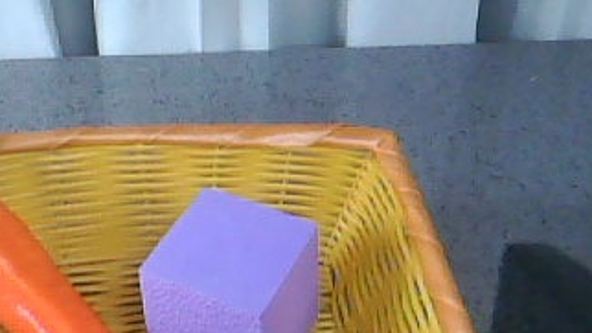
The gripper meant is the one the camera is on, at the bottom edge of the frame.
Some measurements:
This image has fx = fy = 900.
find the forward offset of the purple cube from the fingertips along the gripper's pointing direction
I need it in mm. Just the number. 236
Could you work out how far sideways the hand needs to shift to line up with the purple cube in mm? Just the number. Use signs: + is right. 9
